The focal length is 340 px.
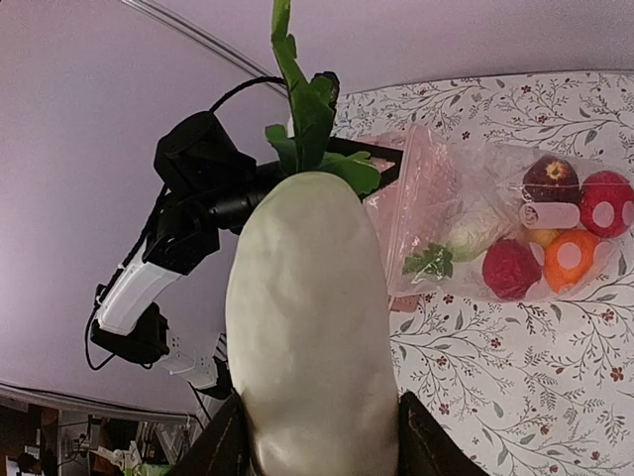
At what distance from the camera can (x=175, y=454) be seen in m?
0.946

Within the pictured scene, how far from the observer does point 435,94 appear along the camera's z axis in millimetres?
634

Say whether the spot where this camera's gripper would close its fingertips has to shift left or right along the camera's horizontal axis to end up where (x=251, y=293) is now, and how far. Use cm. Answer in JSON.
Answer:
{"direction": "left", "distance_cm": 2.1}

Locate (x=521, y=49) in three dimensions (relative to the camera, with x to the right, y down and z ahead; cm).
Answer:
(35.3, -32.6, 45.3)

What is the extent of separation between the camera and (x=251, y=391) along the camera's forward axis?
0.286ft

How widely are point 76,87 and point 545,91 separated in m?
0.962

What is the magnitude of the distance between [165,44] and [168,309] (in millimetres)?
696

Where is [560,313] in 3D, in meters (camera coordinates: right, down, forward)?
(0.315, 0.101, 0.356)

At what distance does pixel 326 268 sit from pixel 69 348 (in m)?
0.893

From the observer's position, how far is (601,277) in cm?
32.6

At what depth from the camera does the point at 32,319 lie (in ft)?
1.952

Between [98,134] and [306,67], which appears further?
[306,67]

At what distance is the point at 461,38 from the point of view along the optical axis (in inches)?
19.73

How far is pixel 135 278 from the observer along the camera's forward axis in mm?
355

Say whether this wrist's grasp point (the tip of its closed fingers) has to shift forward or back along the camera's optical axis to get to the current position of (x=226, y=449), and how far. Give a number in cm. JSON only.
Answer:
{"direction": "back", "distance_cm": 2.5}

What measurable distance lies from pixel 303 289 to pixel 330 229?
0.020m

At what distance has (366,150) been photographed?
0.298 m

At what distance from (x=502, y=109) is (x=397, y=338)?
43.8 centimetres

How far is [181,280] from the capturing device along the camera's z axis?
84.5 centimetres

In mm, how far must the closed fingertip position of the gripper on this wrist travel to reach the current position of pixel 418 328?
454

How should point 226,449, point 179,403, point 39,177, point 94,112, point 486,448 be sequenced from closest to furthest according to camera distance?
point 226,449 → point 486,448 → point 39,177 → point 94,112 → point 179,403

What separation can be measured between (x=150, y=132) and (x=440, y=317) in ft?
2.458

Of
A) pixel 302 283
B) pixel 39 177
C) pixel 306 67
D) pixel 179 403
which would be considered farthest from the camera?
pixel 179 403

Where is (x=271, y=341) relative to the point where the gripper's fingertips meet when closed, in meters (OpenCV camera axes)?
(-0.014, -0.024, -0.005)

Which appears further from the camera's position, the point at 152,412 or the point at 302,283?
the point at 152,412

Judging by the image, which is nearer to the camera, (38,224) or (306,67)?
(38,224)

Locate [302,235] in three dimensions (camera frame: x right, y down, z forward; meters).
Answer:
(-0.005, 0.000, 0.097)
